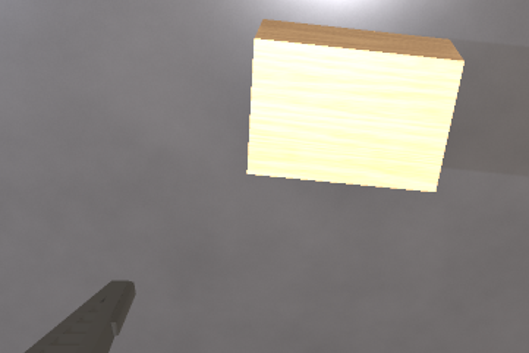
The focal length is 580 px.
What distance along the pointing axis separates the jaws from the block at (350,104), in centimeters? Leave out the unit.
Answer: 10.5
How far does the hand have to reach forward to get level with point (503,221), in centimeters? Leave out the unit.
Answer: 13.3
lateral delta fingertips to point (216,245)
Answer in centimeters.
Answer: left by 6.5
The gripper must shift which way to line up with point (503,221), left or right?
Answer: right
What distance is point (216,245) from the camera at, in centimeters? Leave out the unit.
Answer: 30.1
